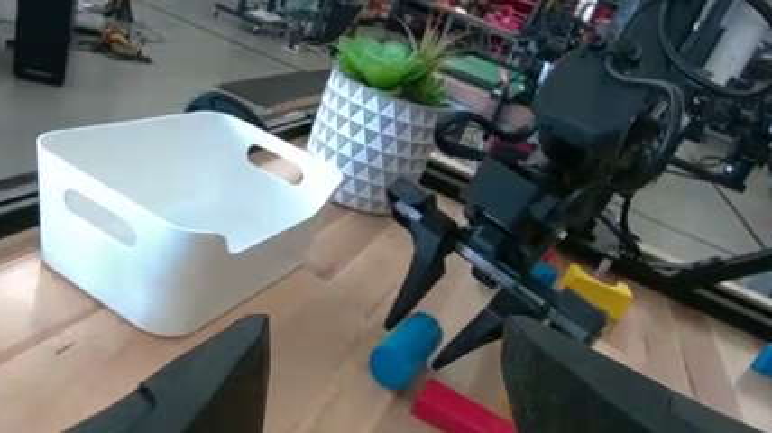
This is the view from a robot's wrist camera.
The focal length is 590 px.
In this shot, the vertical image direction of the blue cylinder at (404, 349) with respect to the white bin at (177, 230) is down.
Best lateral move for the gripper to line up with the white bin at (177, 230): left.
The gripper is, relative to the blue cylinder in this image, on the left.
